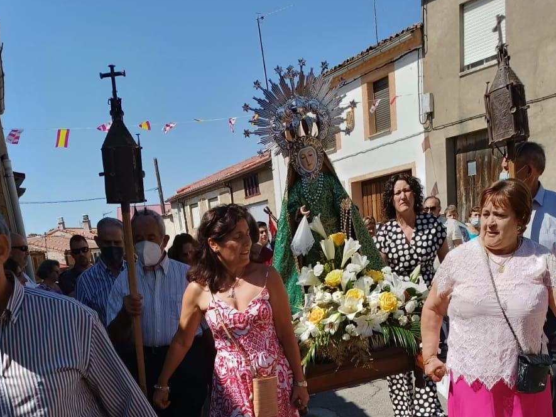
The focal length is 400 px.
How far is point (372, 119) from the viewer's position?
40.7ft

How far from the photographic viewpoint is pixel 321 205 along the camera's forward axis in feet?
10.8

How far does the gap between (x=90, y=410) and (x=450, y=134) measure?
10.6m

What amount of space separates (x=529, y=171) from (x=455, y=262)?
1.11m

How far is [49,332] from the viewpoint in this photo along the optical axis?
1.29 meters

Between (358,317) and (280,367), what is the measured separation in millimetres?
590

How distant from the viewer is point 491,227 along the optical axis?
6.46 feet

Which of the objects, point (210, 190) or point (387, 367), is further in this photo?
point (210, 190)

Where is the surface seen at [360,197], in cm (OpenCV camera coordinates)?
(272, -37, 1339)

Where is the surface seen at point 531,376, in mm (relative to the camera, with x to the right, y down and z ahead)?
(1133, 753, 1831)

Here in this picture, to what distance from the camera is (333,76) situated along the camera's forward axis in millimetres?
12612

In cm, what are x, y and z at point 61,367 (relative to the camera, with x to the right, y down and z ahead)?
(-70, 51, 128)

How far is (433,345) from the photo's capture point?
85.5 inches

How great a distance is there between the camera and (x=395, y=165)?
11857mm

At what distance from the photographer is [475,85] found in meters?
9.73

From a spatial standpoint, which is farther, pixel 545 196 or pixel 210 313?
pixel 545 196

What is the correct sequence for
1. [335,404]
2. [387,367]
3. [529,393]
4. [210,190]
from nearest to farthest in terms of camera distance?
[529,393]
[387,367]
[335,404]
[210,190]

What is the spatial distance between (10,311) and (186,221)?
2501cm

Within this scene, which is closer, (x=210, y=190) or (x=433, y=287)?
(x=433, y=287)

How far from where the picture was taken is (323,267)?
2776 mm

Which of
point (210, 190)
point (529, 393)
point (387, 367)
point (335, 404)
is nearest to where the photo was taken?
point (529, 393)

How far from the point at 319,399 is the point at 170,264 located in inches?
89.8

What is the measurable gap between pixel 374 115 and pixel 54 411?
1224 cm
